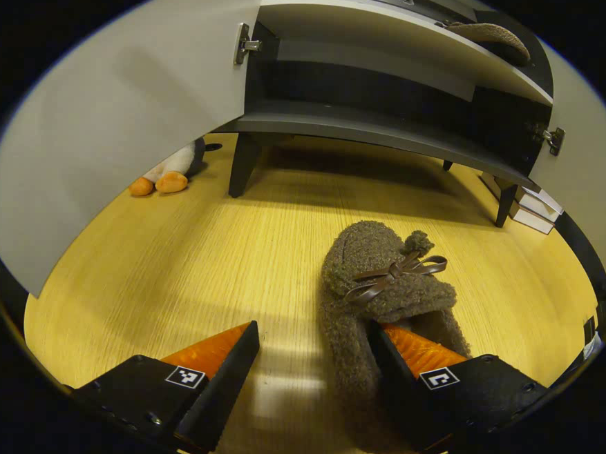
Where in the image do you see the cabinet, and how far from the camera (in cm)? [364, 125], 27.0 centimeters
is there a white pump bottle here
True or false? False
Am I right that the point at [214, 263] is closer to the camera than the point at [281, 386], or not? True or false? False
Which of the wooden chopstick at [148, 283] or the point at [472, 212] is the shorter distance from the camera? The camera can't see the wooden chopstick from here.
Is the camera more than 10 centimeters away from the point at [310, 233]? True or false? True
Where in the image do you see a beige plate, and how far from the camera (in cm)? The camera can't see the beige plate from here.
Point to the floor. [171, 270]
